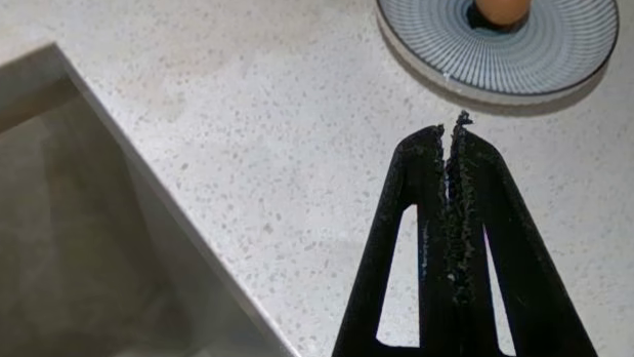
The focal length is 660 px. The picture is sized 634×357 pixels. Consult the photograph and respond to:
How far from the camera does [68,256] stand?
1283mm

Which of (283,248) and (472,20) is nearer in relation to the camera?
(283,248)

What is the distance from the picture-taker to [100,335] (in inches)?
47.87

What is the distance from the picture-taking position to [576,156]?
44.1 cm

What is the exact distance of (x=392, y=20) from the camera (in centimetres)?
47.1

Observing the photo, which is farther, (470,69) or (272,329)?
(470,69)

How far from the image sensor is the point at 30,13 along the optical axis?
1.545ft

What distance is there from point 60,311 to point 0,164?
34.0 cm

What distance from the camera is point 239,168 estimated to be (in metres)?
0.421

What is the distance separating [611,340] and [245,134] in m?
0.260

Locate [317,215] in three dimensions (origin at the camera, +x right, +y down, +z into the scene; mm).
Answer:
(2, 23, 408)

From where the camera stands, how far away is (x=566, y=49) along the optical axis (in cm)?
47.1

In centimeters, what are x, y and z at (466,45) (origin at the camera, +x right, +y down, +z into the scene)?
(10.9, -9.6, 47.0)

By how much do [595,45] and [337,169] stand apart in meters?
0.213

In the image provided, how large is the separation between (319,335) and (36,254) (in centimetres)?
105.2

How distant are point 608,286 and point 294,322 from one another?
0.195 m

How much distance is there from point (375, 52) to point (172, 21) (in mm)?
144

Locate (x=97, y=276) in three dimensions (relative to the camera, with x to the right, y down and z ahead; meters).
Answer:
(-0.400, 0.181, 1.268)

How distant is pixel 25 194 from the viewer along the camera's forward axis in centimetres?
134.3

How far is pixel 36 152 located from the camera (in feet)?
4.545
